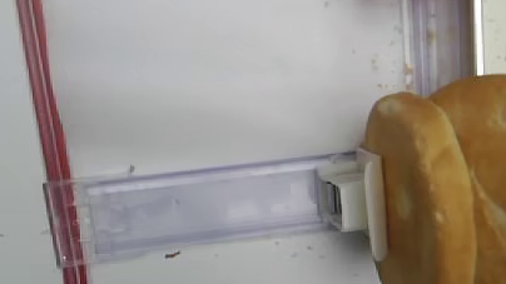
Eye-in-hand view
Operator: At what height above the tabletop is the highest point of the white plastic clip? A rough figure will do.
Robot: 55 mm.
